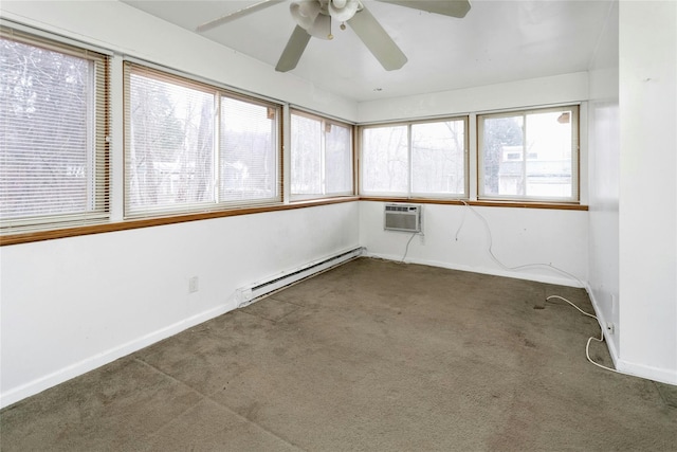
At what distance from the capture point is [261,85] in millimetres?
3566

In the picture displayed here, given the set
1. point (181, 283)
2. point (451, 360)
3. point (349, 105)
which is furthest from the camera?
point (349, 105)

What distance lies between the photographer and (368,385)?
6.80ft

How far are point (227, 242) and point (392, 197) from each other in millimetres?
2760

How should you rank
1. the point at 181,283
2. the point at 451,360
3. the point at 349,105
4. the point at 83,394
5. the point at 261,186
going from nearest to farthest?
1. the point at 83,394
2. the point at 451,360
3. the point at 181,283
4. the point at 261,186
5. the point at 349,105

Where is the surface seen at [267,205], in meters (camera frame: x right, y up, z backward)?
(-0.75, 0.21, -3.79)

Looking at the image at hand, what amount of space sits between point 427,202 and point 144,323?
363 centimetres

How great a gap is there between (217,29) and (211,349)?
2404 mm

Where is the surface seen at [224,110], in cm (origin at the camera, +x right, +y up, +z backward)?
(-104, 105, -330)

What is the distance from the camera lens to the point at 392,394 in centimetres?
199

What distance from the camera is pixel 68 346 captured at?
2158 mm

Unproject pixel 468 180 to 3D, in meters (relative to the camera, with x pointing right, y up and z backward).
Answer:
(1.67, 0.59, -4.66)

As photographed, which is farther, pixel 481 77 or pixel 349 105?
pixel 349 105

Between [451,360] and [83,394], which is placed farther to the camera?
[451,360]

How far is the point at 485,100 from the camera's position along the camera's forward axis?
14.3ft

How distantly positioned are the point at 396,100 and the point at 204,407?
4.36 meters

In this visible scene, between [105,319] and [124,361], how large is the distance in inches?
11.9

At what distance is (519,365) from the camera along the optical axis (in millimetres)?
2287

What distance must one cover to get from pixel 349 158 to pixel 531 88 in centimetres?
250

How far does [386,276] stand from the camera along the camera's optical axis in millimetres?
4375

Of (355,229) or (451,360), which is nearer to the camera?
(451,360)

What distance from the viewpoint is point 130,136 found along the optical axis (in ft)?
8.36

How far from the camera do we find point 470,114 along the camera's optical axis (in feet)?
14.9
